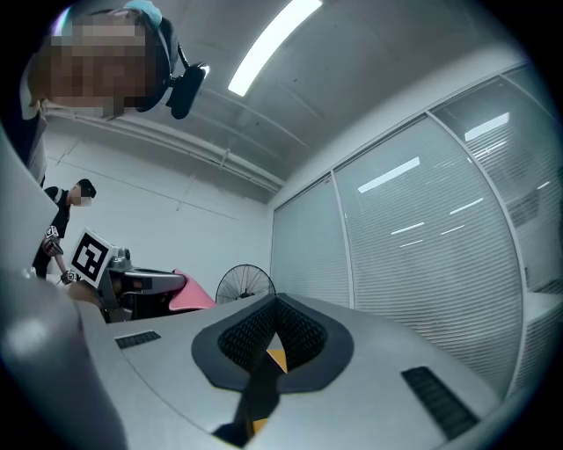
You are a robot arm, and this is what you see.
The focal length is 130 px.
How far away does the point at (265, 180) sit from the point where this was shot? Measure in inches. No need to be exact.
70 inches.
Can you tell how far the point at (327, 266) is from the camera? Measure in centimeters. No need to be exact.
100 centimeters.
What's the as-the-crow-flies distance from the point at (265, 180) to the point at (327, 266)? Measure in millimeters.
1372 millimeters.
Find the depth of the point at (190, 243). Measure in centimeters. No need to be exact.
132 centimeters.
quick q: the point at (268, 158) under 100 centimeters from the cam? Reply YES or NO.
NO.
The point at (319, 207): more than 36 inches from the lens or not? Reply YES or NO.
YES.
